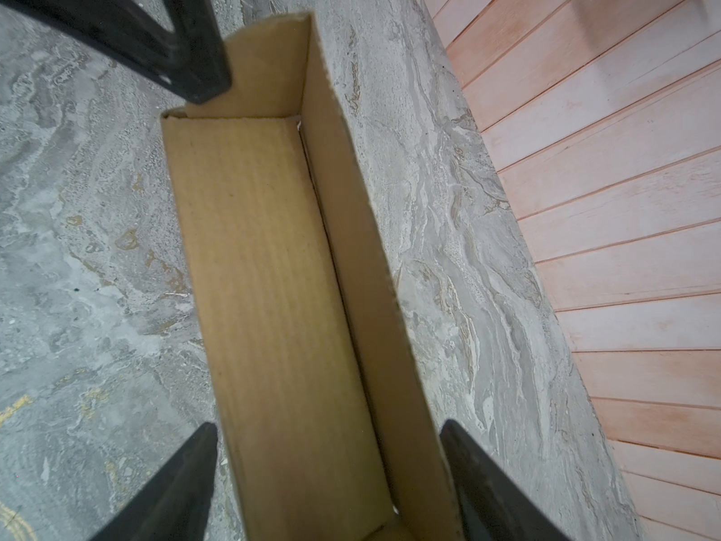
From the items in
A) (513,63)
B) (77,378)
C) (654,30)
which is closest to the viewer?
(77,378)

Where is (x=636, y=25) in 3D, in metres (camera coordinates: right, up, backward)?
(0.298, 0.250, -0.363)

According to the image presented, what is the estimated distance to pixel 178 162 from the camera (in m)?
0.10

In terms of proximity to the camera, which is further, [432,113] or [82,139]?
[432,113]

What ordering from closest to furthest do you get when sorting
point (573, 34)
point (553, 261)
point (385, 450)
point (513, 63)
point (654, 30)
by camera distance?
point (385, 450) < point (654, 30) < point (573, 34) < point (513, 63) < point (553, 261)

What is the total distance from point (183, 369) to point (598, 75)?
53.6 cm

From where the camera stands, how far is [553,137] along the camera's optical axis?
444 millimetres

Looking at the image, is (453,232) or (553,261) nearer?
(453,232)

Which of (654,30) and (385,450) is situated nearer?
(385,450)

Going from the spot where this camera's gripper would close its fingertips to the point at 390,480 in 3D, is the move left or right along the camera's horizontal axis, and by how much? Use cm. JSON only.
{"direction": "right", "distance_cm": 2.2}

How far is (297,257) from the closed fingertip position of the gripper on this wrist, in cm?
5.7

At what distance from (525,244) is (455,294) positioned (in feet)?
0.63

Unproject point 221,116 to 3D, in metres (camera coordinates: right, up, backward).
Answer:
(-0.051, 0.052, -0.105)

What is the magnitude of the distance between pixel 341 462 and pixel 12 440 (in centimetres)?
20.2

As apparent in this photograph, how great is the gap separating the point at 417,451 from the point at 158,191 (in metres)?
0.24

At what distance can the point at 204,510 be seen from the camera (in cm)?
8.2

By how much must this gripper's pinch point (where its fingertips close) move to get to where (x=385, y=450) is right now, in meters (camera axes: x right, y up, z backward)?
(0.020, -0.008, -0.011)

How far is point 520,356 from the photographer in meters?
0.44

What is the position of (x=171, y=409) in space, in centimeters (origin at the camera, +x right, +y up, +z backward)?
(-13.4, -9.2, -20.2)

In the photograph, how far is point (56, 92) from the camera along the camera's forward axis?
7.63 inches

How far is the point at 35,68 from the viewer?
18.9 cm

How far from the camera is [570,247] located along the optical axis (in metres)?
0.47

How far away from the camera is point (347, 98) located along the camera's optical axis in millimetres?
353

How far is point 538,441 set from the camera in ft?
1.40

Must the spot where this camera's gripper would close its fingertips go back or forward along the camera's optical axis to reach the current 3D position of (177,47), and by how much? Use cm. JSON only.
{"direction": "back", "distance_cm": 1.9}

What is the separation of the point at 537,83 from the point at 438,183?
0.19 metres

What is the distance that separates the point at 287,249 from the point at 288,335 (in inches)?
1.13
